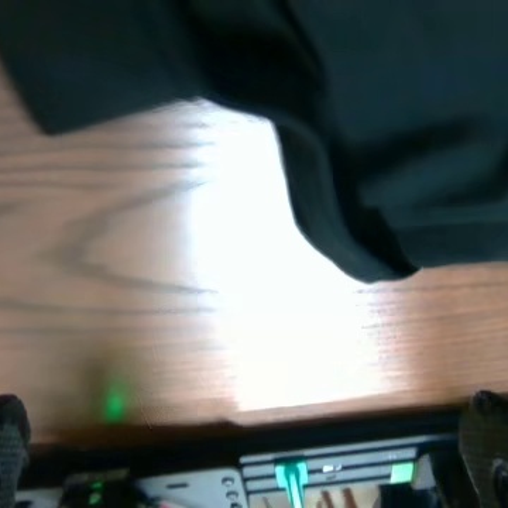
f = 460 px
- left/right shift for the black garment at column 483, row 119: Right by 11 cm.
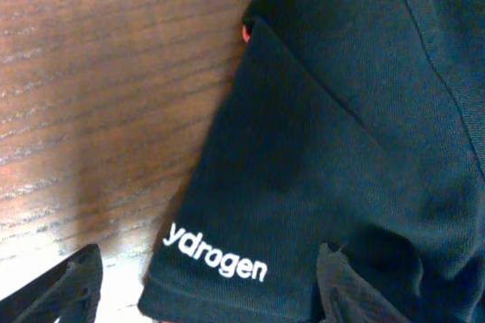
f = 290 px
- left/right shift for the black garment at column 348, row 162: Right by 6 cm.
